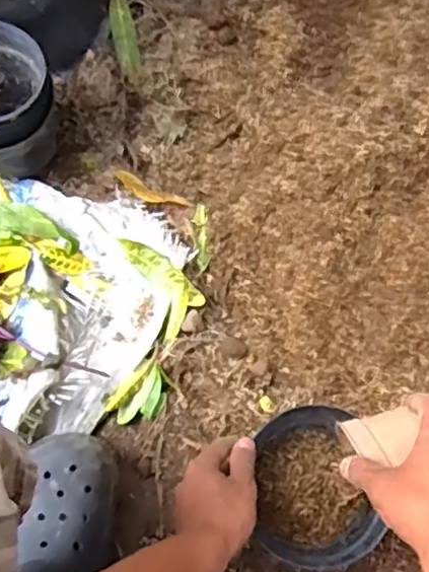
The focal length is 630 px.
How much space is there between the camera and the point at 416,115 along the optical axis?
0.65 metres

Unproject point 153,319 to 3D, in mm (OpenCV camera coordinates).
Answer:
(-67, 40, 693)

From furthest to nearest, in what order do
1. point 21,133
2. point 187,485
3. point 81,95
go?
1. point 81,95
2. point 21,133
3. point 187,485

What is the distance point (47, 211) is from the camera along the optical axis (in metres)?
0.70

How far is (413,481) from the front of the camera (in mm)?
397

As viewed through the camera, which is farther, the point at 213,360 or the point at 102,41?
the point at 102,41

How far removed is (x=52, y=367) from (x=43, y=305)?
0.07 m

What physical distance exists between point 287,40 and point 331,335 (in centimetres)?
36.0

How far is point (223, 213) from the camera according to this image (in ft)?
2.42

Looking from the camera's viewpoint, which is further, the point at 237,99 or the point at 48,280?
the point at 237,99

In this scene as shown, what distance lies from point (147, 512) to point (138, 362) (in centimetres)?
15.9

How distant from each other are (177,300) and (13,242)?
193 millimetres

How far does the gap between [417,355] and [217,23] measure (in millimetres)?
473

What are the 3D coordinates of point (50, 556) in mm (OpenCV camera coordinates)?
(-144, 238, 531)

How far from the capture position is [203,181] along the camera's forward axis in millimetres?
759

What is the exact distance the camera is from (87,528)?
1.826ft

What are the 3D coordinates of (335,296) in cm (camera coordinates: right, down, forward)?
(13.5, 1.4, 69.6)

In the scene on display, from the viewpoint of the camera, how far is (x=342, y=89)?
2.402ft

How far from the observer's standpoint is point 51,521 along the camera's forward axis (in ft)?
1.84

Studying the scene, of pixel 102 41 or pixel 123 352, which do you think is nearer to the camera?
pixel 123 352

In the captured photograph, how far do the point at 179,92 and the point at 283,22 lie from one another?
0.15 metres

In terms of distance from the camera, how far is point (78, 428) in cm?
64.7

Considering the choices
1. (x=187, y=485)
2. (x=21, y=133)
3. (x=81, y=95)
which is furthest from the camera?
(x=81, y=95)
